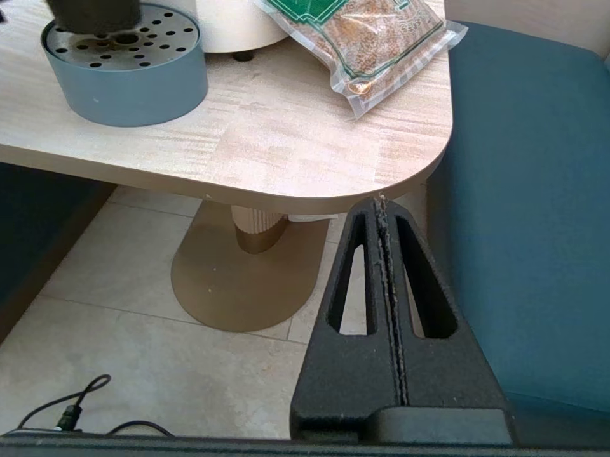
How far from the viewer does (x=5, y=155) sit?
1.103 feet

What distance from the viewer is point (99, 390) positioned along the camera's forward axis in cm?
91.8

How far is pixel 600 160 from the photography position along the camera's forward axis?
829 millimetres

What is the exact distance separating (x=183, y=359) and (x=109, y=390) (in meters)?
0.159

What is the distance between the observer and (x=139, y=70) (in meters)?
0.319

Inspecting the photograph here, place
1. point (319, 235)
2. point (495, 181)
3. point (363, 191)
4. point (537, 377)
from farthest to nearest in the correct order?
point (319, 235), point (495, 181), point (537, 377), point (363, 191)

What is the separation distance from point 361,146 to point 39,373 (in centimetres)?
94.6

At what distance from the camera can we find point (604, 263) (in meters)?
0.655

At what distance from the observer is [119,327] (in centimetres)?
100.7

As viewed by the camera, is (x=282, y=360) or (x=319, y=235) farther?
(x=319, y=235)

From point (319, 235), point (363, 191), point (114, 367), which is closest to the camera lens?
point (363, 191)

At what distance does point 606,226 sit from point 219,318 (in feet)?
2.837

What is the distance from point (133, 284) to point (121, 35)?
2.753ft

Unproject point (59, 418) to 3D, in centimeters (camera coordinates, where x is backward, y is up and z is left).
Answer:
(-88.1, -39.3, 50.5)

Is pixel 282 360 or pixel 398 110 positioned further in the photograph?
pixel 282 360

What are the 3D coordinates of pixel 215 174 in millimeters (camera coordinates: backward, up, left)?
(-320, 41, 68)

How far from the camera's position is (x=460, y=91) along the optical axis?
3.199 ft

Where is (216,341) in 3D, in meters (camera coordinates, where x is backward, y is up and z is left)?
(-0.992, -0.270, 0.207)

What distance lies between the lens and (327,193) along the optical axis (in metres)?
0.312

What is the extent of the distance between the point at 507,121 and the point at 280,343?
74.6 centimetres

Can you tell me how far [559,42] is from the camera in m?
1.172

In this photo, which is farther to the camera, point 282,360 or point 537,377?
point 282,360

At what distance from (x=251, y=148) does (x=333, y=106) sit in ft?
0.322
